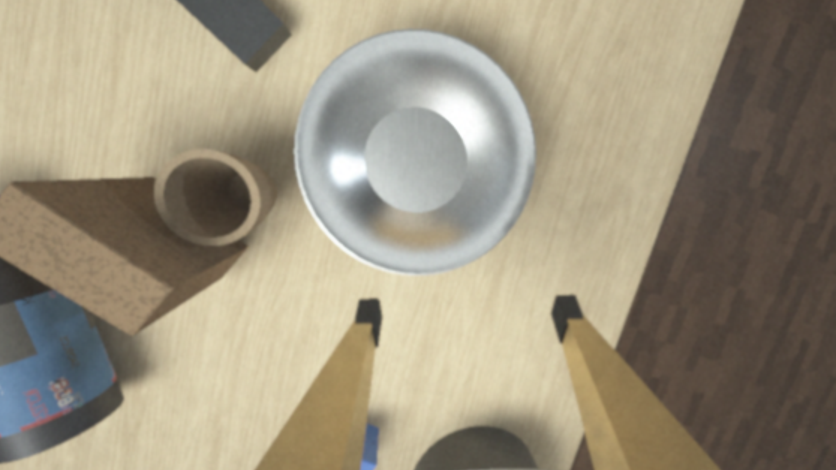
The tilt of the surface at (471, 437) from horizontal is 90 deg.
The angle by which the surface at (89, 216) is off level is 90 deg.
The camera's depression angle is 79 deg.
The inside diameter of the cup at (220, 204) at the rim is 4.0 centimetres.
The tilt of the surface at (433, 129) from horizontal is 0 deg.
